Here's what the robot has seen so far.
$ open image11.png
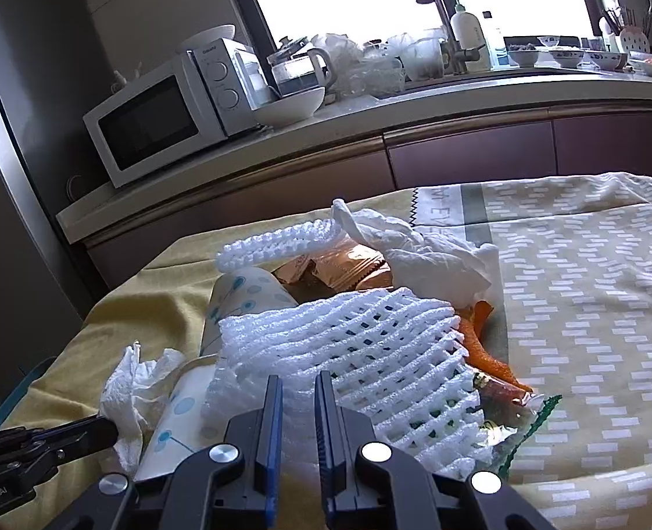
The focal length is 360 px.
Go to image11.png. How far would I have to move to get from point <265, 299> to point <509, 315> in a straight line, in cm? 15.0 cm
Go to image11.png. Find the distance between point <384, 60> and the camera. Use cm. 96.9 cm
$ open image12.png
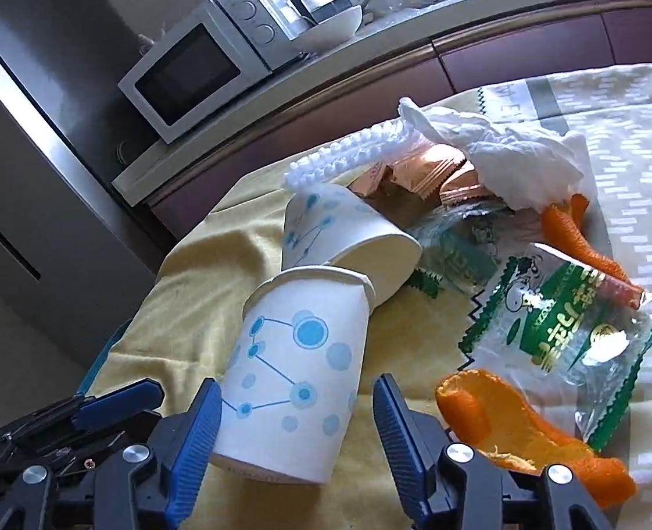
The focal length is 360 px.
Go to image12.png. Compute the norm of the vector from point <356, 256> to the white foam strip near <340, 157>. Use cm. 6.5 cm
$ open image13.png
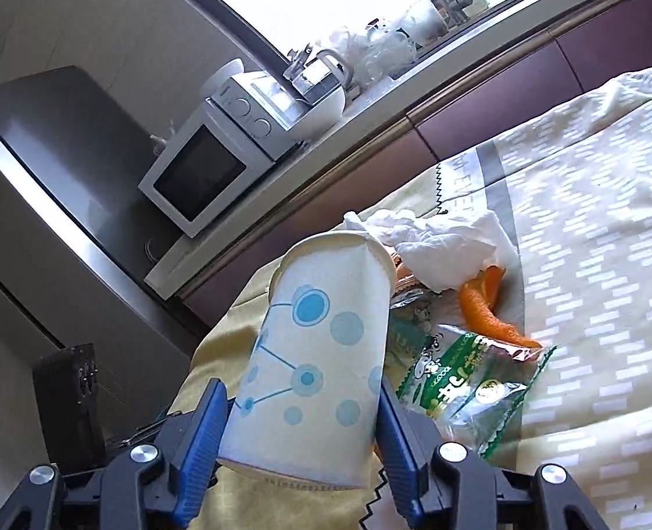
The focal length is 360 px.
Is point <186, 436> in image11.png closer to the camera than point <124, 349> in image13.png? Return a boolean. True
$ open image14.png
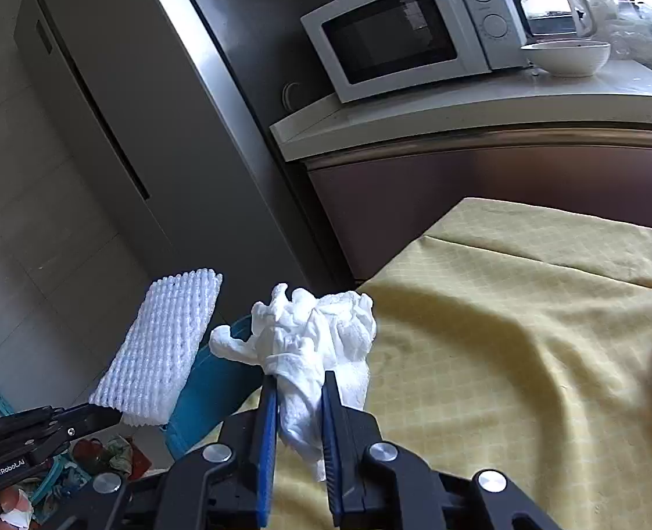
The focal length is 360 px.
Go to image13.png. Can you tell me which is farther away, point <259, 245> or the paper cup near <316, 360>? Point <259, 245>
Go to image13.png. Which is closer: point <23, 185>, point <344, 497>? Point <344, 497>
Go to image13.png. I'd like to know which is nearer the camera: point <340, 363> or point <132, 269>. Point <340, 363>
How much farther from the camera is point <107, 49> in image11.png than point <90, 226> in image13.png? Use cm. 13.1 cm
